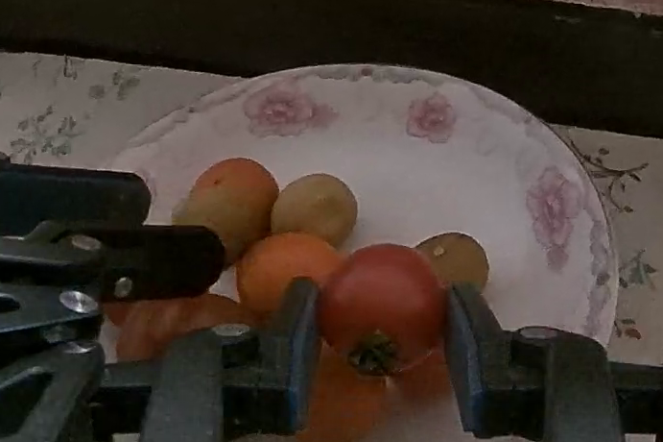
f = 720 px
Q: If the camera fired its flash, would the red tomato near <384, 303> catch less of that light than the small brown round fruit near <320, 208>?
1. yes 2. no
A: 2. no
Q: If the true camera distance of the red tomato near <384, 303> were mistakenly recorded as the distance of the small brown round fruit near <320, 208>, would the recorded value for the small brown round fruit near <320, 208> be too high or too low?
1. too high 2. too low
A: 2. too low
